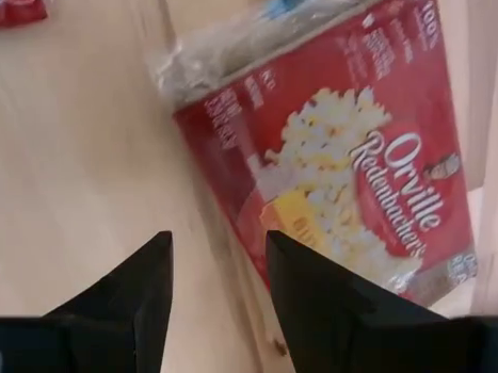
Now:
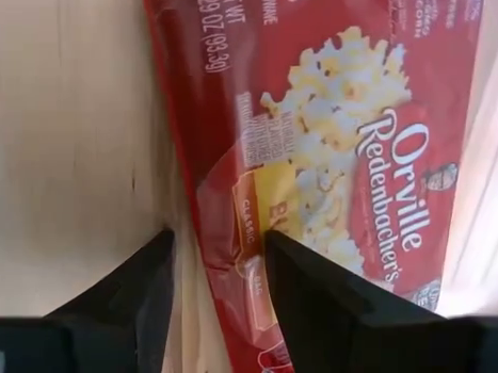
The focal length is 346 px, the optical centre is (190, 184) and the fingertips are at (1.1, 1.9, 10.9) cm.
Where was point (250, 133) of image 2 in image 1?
[263, 178]
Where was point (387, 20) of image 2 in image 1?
[350, 75]
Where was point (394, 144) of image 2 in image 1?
[386, 154]
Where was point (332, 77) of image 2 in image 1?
[315, 125]
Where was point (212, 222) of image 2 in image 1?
[254, 243]
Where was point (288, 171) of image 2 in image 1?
[298, 195]
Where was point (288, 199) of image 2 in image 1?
[305, 214]
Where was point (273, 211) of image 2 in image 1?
[297, 225]
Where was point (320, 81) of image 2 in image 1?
[307, 131]
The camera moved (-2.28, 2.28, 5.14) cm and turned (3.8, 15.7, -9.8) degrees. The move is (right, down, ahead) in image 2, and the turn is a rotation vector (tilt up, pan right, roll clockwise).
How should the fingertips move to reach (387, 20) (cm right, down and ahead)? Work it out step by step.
Match in image 1: (350, 75)
Lens distortion: small
Corrected for the turn = (350, 75) rotated by (-3.8, -15.7, 9.8) degrees = (257, 126)
Parallax in x = 257 - 387 = -130 px
Pixels from centre = 257 - 190 = 67 px
Depth = (focal length * move right - pixels from centre * move ahead) / parallax = (346 * (-2.28) - 67 * 5.14) / (-130) = (-788.88 - 344.38) / (-130) = -1133.26 / (-130) = 8.7 cm
Right of the camera = (x - centre x) * depth / focal length = (387 - 190) * 8.7 / 346 = 5.0 cm
Down from the camera = (y - centre y) * depth / focal length = (20 - 184) * 8.7 / 346 = -4.1 cm
Offset = (right, down, depth) - fingertips = (5.0, -4.1, 8.7) - (1.1, 1.9, 10.9) = (3.9, -6.0, -2.2) cm
Would closing now pinch that exact spot? no
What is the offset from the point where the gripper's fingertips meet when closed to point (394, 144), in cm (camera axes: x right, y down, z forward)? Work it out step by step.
Match in image 1: (386, 154)
Lens distortion: small
Corrected for the turn = (386, 154) rotated by (-3.8, -15.7, 9.8) degrees = (276, 202)
Parallax in x = 276 - 394 = -118 px
Pixels from centre = 276 - 190 = 86 px
Depth = (focal length * move right - pixels from centre * move ahead) / parallax = (346 * (-2.28) - 86 * 5.14) / (-118) = (-788.88 - 442.04) / (-118) = -1230.92 / (-118) = 10.4 cm
Right of the camera = (x - centre x) * depth / focal length = (394 - 190) * 10.4 / 346 = 6.1 cm
Down from the camera = (y - centre y) * depth / focal length = (144 - 184) * 10.4 / 346 = -1.2 cm
Offset = (right, down, depth) - fingertips = (6.1, -1.2, 10.4) - (1.1, 1.9, 10.9) = (5.0, -3.1, -0.5) cm
Would closing now pinch that exact spot? no
